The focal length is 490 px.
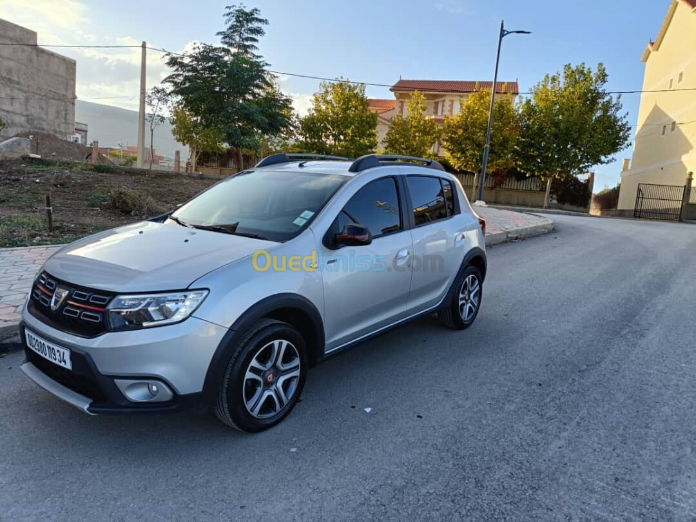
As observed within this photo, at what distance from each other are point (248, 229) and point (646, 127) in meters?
43.6

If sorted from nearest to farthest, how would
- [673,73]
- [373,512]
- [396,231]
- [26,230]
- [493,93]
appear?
[373,512] < [396,231] < [26,230] < [493,93] < [673,73]

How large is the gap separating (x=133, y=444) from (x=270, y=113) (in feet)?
73.2

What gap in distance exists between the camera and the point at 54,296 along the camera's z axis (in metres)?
2.93

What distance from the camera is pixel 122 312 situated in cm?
266

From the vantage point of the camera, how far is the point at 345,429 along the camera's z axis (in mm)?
3213

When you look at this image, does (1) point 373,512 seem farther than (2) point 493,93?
No

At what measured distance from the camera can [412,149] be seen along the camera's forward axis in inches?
1473

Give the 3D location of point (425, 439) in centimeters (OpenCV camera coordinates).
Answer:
(49, 113, 310)

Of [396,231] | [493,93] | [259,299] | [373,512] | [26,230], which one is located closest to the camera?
[373,512]

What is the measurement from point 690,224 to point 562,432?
2482 cm

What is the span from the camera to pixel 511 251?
1048cm

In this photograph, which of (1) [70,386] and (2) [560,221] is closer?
(1) [70,386]

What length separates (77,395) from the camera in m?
2.80

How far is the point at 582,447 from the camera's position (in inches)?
120

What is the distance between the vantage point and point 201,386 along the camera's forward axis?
274 cm

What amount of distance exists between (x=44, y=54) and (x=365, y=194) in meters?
40.3

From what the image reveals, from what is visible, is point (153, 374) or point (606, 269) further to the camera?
point (606, 269)

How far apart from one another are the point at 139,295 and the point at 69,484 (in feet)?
3.42

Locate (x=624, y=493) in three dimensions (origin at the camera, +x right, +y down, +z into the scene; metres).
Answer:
(1.48, 1.25, 2.62)

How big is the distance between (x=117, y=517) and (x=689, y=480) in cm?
306

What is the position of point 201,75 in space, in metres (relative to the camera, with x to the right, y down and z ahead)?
(-6.69, -8.46, 22.31)

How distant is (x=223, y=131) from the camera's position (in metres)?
22.4
